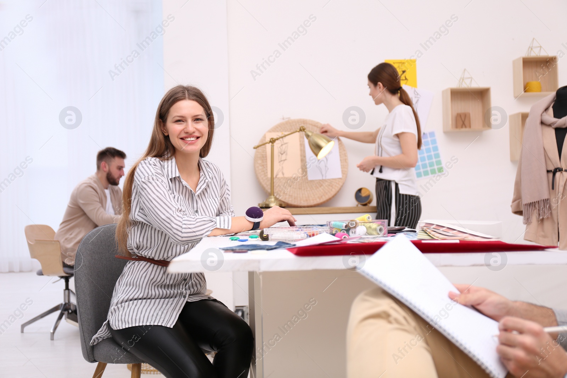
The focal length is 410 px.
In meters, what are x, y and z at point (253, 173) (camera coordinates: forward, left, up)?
(3.02, 0.22, 0.11)

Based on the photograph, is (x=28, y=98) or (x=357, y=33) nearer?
(x=357, y=33)

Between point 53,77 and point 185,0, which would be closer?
point 185,0

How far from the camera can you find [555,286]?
1.65 meters

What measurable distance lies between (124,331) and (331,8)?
275cm

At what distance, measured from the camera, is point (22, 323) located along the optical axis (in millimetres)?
2807

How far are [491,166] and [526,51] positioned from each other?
938 millimetres

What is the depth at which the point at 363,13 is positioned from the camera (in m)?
3.12

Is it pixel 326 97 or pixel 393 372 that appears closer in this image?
pixel 393 372

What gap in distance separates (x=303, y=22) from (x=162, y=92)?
189cm

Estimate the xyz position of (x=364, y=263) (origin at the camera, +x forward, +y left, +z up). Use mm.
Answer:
(795, -157, -143)

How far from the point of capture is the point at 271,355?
111 cm

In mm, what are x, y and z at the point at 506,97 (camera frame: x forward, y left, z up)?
(3213, -1733, 709)

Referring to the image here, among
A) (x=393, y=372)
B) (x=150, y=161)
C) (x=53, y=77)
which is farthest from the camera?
(x=53, y=77)

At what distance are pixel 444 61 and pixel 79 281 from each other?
2.97 metres

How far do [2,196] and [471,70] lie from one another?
187 inches

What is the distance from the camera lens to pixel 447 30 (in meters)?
3.18

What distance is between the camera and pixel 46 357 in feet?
7.27

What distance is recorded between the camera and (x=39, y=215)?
4.44 meters

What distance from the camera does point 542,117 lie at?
6.88 feet

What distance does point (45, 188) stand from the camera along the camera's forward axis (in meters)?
4.45

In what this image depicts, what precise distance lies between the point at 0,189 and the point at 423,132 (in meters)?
4.33

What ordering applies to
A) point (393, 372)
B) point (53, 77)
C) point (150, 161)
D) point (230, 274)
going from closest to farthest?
point (393, 372)
point (150, 161)
point (230, 274)
point (53, 77)
